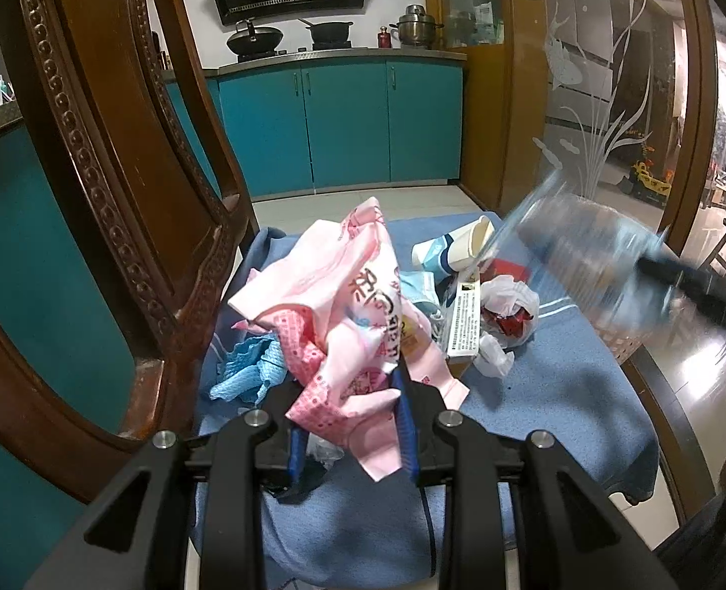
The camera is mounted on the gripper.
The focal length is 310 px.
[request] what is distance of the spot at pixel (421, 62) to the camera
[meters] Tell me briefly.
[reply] The camera is 1.214 m from the spot at pixel (421, 62).
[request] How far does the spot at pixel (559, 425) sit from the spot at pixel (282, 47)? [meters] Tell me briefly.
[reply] 2.020 m
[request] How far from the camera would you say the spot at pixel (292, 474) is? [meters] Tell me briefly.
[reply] About 0.062 m from the camera.
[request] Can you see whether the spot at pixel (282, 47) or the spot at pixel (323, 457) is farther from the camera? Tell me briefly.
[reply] Looks like the spot at pixel (282, 47).
